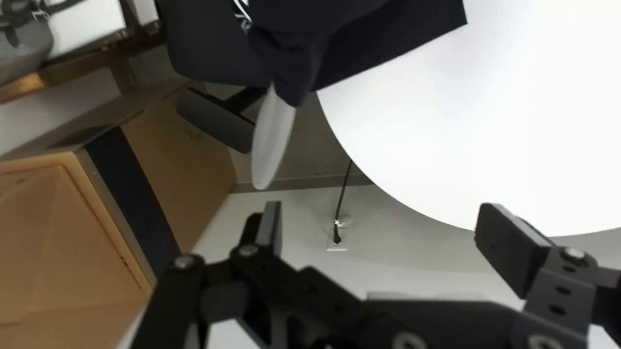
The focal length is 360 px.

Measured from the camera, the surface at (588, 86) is 0.621 m away.
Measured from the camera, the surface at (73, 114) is 1.342 m away.
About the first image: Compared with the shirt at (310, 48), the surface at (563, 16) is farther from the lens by 0.218 m.
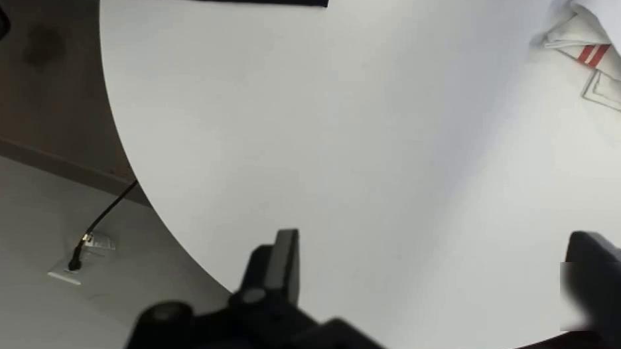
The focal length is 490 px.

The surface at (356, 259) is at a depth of 0.719 m.
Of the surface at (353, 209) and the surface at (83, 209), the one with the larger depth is the surface at (83, 209).
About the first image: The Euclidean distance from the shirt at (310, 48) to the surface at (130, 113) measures 1.074 m.
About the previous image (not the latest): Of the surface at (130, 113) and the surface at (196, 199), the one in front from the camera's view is the surface at (130, 113).
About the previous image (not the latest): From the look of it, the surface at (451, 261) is 1.079 m from the camera.
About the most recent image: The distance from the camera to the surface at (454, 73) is 0.624 m.
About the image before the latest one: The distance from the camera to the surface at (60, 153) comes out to 0.975 m.
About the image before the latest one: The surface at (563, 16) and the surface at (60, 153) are 1.179 m apart.
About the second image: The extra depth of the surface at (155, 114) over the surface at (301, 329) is 0.589 m.
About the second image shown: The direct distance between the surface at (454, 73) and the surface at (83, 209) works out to 1.051 m.
